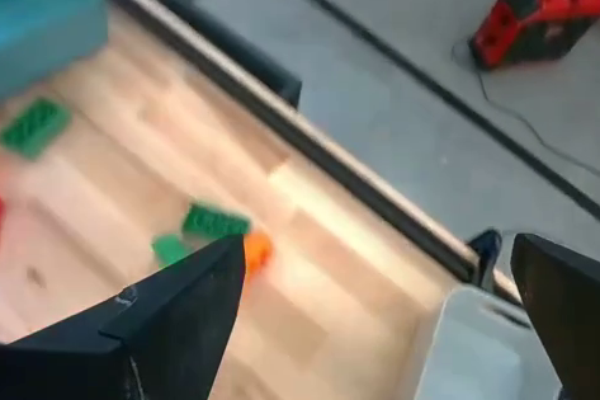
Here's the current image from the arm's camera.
the green block seen at (39,123) width, estimated:
4.0 centimeters
length of the green block seen at (39,123):
6.5 centimeters
range to the green block seen at (39,123):
42.8 centimeters
the teal bin seen at (26,4) camera depth:
50.9 centimeters
